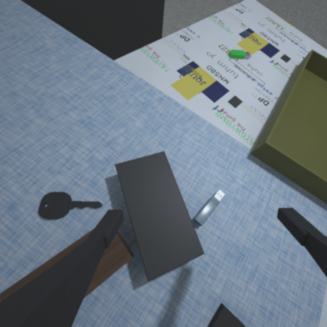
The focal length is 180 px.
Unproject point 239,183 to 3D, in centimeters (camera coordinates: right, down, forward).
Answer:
(10.0, 2.5, 21.7)

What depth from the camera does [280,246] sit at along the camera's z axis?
0.19m

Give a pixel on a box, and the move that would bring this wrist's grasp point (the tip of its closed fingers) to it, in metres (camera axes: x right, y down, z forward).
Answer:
(158, 214), offset (-0.026, 0.018, 0.062)

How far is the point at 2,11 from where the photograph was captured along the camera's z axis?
0.30 metres

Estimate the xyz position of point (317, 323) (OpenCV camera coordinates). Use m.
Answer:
(0.158, 0.163, 0.164)

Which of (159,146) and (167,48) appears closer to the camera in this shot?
(159,146)

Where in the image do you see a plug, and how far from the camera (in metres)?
(209, 209), 0.191 metres

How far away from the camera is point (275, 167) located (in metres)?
0.23

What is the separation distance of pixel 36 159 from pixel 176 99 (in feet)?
0.62

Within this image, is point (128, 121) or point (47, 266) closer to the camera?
point (47, 266)

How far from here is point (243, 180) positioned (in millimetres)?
219

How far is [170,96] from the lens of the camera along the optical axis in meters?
0.27

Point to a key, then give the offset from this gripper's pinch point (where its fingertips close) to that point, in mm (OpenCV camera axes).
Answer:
(61, 205), offset (-123, 11, 84)

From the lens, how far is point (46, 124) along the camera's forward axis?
22.7 cm

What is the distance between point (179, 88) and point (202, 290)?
0.26m

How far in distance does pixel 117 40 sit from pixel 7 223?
635mm

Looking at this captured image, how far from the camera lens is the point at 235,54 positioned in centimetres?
30.8

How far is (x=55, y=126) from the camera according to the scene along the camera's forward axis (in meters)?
0.23

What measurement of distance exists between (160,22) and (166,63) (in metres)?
0.53

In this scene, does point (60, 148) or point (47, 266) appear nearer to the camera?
point (47, 266)
